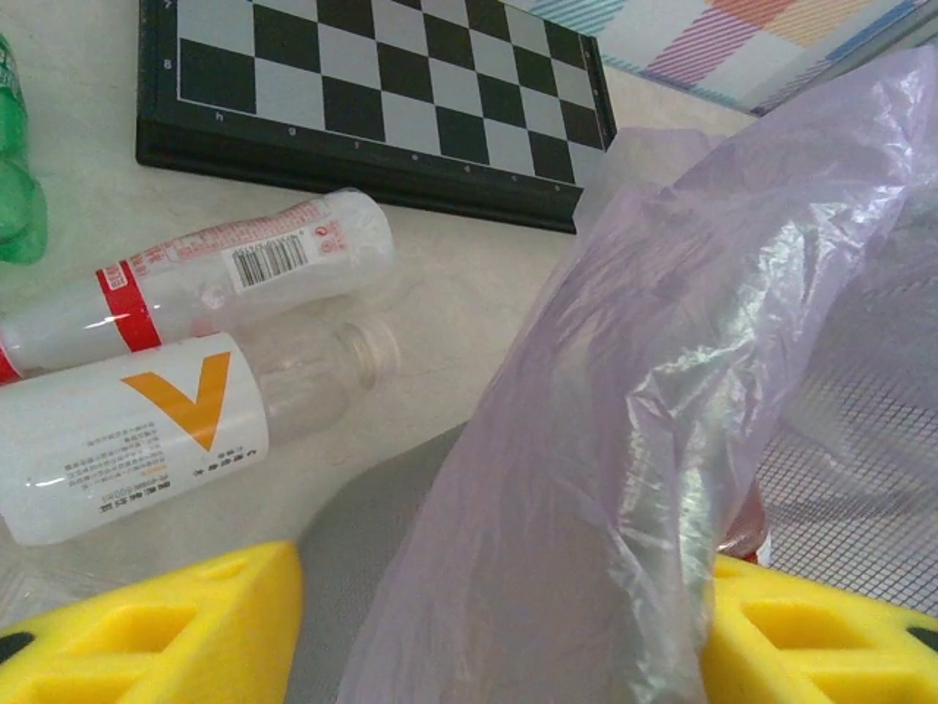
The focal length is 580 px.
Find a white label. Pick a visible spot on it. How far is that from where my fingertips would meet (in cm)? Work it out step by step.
Where the fingertips would meet: at (465, 572), depth: about 9.3 cm
White label: at (109, 439), depth: about 22.1 cm
Ahead = object depth - fingertip depth = 22.1 - 9.3 = 12.8 cm
Right of the fingertips: about -13.7 cm
Down from the fingertips: about -0.2 cm
Distance = sqrt(ahead^2 + right^2 + down^2) = sqrt(12.8^2 + (-13.7)^2 + (-0.2)^2) = 18.8 cm
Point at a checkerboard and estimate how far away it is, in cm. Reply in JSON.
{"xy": [458, 106], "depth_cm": 40.4}
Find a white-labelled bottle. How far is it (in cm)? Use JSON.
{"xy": [226, 277], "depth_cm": 27.5}
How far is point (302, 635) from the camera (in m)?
0.295
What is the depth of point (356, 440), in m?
0.341
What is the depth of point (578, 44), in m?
0.497
